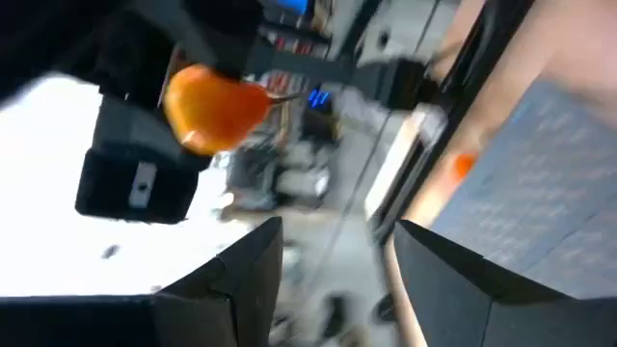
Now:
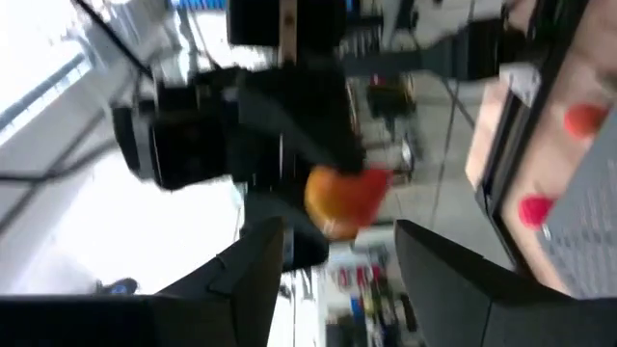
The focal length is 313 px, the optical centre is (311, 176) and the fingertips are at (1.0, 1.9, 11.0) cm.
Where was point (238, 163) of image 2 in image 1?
[111, 68]
